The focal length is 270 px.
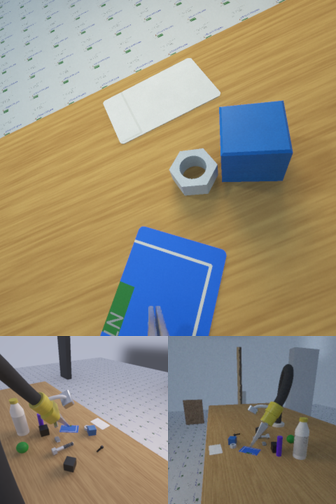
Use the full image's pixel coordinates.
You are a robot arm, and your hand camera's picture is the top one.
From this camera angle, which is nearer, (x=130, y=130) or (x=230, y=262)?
(x=230, y=262)

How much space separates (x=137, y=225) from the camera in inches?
6.78

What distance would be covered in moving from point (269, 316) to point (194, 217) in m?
0.062

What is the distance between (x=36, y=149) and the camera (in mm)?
223

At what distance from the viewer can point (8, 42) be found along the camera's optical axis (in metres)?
1.740

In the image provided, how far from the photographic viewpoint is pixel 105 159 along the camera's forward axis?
0.203 metres

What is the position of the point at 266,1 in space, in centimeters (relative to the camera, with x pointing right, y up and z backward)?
(46.4, 79.9, -135.9)

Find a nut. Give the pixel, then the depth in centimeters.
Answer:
(193,161), 18.0 centimeters

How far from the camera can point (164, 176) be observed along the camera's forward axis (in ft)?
0.612

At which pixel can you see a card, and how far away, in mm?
(166, 285), 151 mm

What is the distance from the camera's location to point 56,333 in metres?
0.149

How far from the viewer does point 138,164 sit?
0.195 m

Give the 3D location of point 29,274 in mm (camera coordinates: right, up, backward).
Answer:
(-92, -71, -169)

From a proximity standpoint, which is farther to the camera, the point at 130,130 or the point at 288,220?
the point at 130,130

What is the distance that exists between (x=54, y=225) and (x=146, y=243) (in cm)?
7.0

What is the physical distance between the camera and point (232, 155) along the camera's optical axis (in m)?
0.147

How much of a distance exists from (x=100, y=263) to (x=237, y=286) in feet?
0.264

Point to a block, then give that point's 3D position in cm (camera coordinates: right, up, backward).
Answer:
(254, 142), at (4.4, 1.3, -14.7)

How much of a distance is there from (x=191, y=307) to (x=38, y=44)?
1.924m
